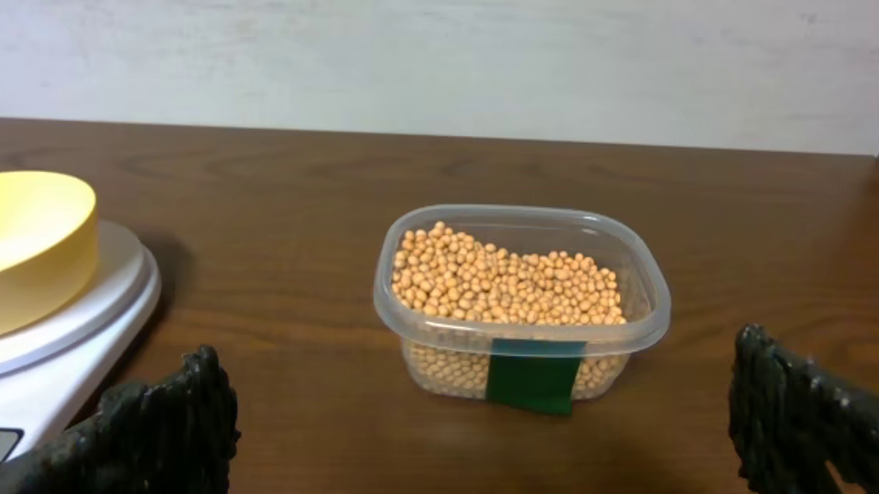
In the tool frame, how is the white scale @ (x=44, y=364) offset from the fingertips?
Left: 22.8 centimeters, then down: 11.3 centimeters, then forward: 13.6 centimeters
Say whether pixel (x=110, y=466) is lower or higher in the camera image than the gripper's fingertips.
Lower
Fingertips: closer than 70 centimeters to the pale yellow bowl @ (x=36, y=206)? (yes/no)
Yes
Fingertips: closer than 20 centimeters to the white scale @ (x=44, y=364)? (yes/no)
No
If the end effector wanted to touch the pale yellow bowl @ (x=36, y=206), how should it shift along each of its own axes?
Left: 27.2 centimeters, then down: 5.4 centimeters, then forward: 21.2 centimeters
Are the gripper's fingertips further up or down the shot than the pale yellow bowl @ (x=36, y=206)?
Down
